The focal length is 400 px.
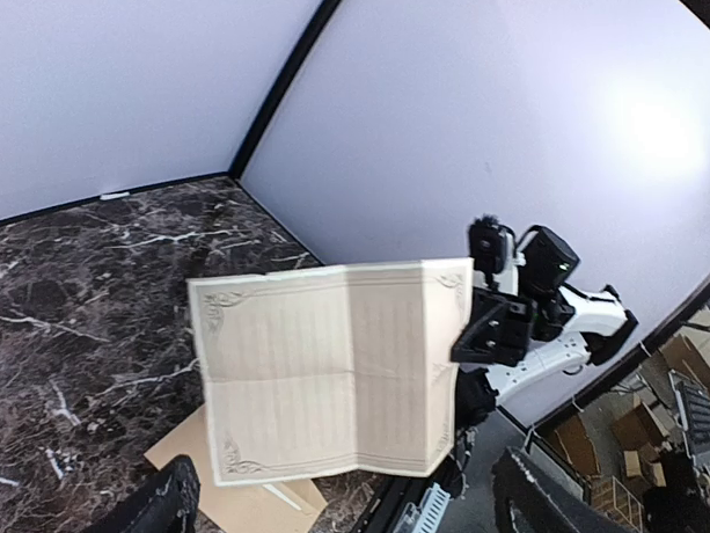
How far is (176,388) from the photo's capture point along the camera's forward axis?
1.610ft

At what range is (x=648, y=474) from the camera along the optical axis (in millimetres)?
2370

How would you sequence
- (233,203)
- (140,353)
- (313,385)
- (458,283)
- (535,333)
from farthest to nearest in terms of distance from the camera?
(233,203)
(140,353)
(535,333)
(458,283)
(313,385)

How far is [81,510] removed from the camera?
30.2cm

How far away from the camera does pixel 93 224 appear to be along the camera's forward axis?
23.33 inches

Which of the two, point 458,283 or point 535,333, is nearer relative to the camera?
point 458,283

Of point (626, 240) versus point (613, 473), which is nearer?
point (626, 240)

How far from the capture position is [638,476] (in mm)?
2371

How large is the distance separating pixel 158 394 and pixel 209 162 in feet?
2.05

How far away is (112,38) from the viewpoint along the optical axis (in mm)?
458

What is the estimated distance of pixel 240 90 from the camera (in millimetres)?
811

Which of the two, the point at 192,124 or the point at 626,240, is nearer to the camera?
the point at 626,240

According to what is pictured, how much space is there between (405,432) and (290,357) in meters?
0.11

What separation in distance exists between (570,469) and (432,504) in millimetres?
534

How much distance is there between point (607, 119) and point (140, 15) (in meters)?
0.83

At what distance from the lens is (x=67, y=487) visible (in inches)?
12.21

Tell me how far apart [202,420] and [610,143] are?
0.83 m

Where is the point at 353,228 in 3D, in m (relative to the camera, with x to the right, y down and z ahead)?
(-0.003, -0.088, 0.931)

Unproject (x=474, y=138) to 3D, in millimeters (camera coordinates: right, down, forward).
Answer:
(241, -256, 749)

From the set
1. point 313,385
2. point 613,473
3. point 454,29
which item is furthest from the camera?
point 613,473

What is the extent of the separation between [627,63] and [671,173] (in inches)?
8.81

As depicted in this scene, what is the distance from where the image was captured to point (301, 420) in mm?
292

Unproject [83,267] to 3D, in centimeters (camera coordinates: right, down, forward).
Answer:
(-42.6, 0.1, 52.6)
